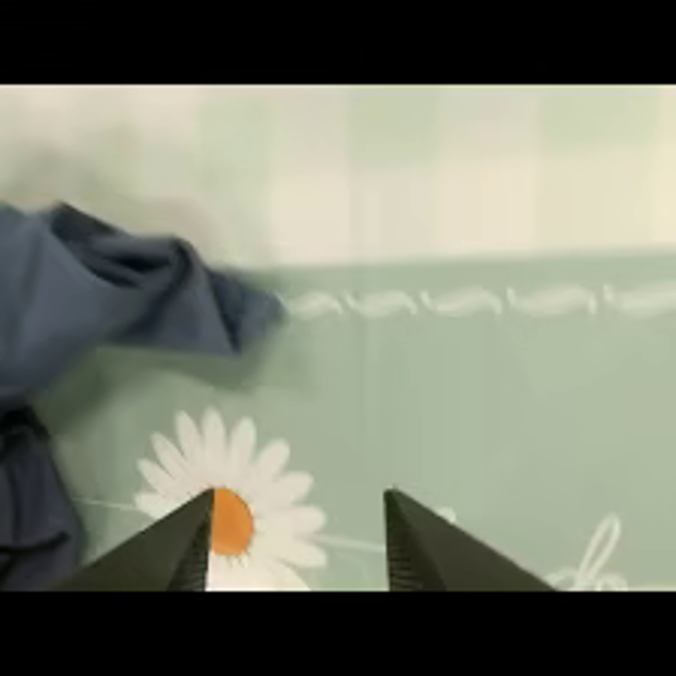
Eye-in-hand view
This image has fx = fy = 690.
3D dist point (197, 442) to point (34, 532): 13.1 cm.
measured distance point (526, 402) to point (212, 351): 14.5 cm.
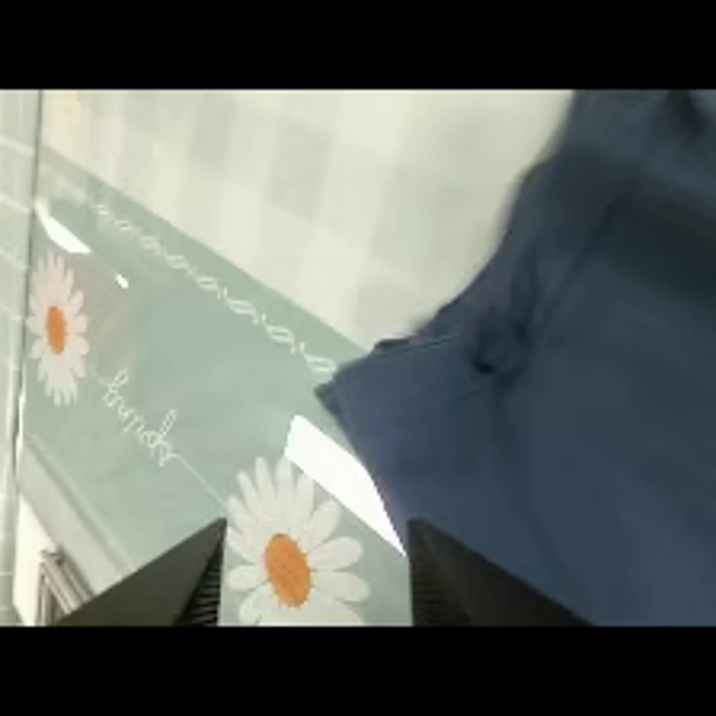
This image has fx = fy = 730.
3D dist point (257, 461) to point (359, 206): 15.4 cm.
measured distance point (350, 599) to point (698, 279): 21.5 cm.
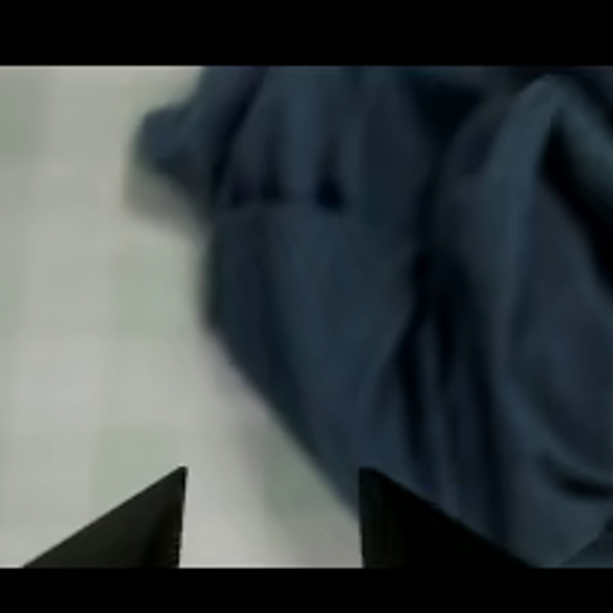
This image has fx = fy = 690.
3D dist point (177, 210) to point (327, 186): 7.8 cm.
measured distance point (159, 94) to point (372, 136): 11.2 cm.
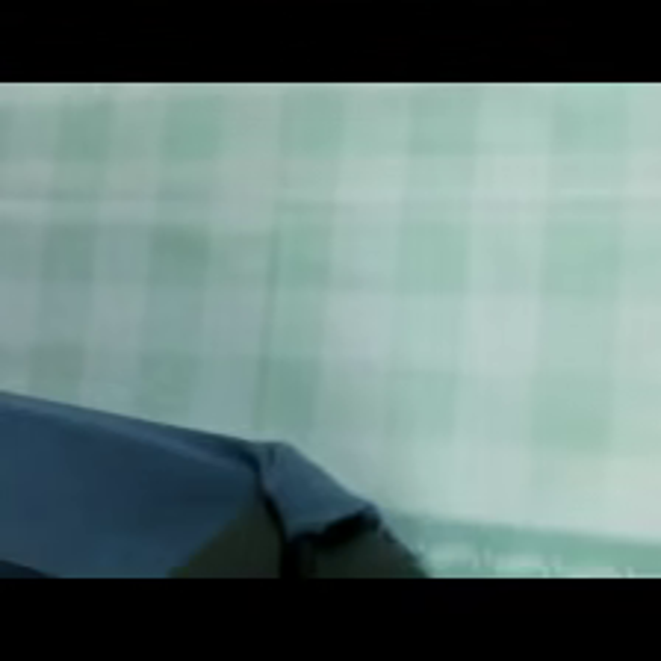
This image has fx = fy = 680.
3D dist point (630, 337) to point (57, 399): 34.8 cm.
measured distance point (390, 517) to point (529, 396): 10.3 cm.
